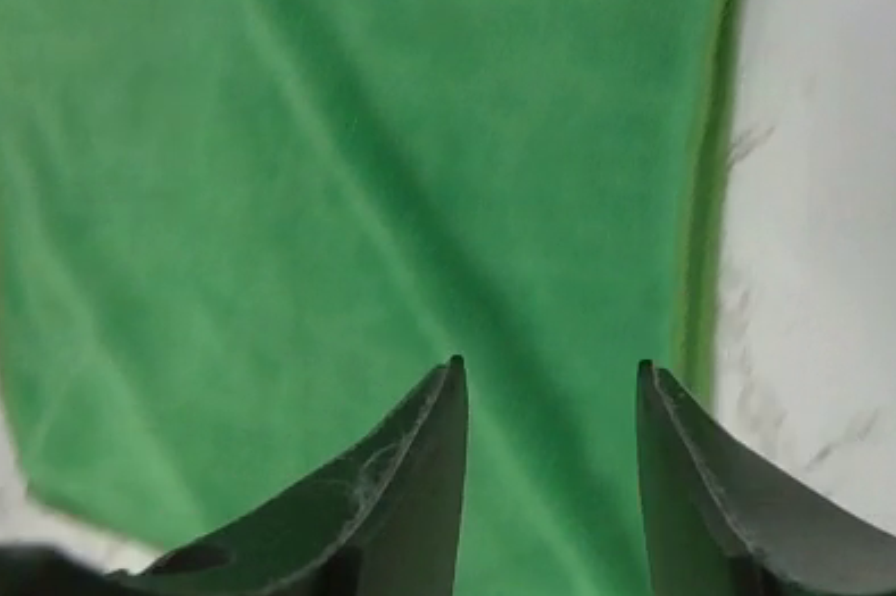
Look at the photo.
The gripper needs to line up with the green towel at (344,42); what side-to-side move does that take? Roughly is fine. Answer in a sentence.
The off-center distance of the green towel at (344,42) from the gripper centerline is 62 millimetres left.

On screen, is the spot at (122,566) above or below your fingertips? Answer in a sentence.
The spot at (122,566) appears below the fingertips in the 2D image.

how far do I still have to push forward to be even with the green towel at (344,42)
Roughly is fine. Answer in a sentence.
The approach-axis offset between the TCP and the green towel at (344,42) is 142 millimetres.

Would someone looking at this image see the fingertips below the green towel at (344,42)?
Yes.

